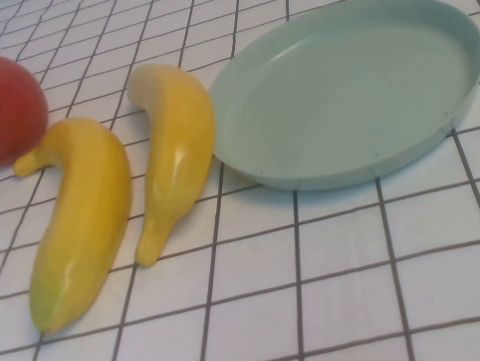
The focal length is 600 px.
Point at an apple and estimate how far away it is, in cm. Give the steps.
Pixel: (23, 102)
Edge pixels: (23, 67), (23, 154)
Apparent size = 154 - 67 = 87 px
Real size ~ 7.1 cm
Distance from the camera = focal length * real size / apparent size = 600 * 7.1 / 87 = 49.0 cm
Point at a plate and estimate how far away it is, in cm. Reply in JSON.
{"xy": [342, 96], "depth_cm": 42.0}
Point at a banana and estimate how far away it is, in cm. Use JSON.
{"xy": [83, 236], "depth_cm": 34.2}
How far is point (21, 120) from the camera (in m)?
0.462
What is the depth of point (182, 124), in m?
0.363
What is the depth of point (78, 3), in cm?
73.8
